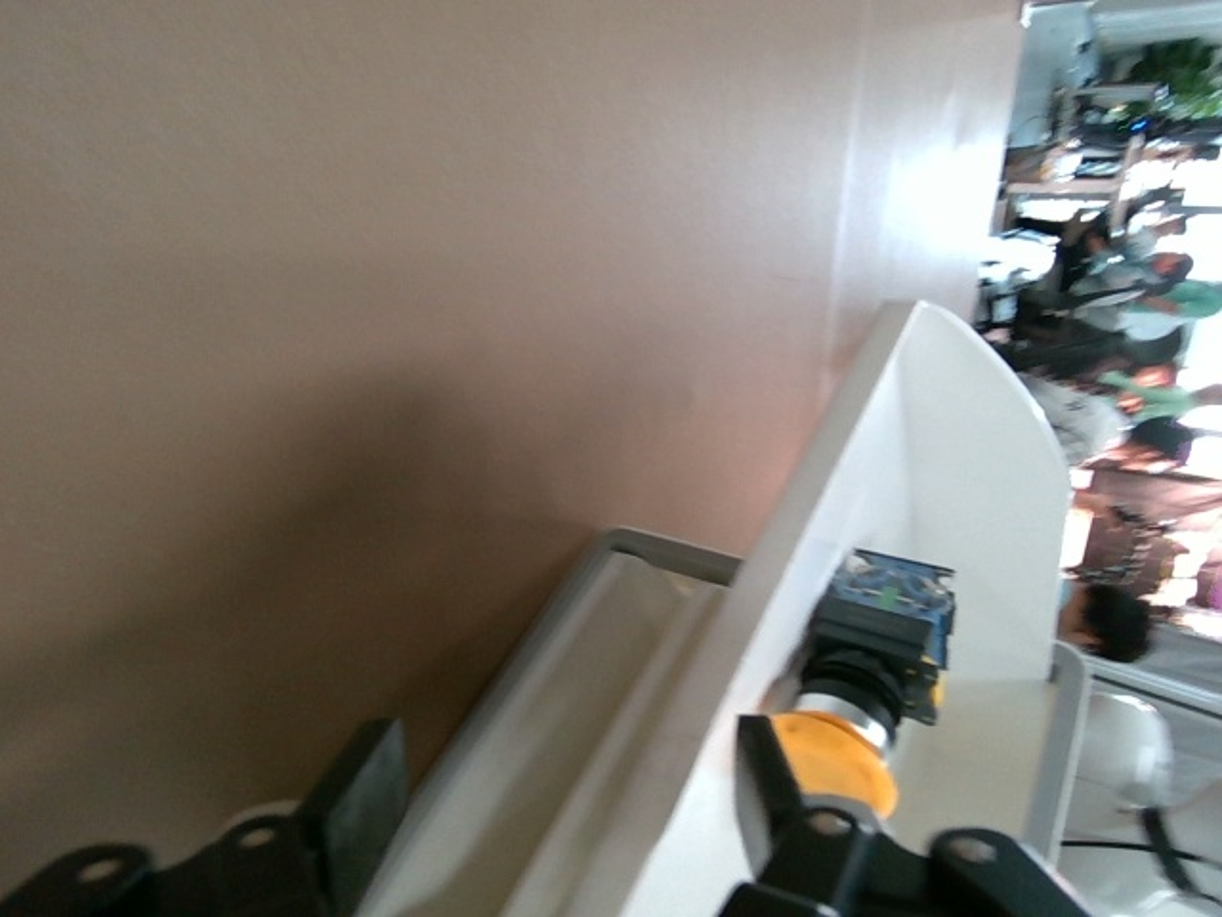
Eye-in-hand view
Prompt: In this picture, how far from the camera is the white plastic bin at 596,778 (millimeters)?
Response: 384

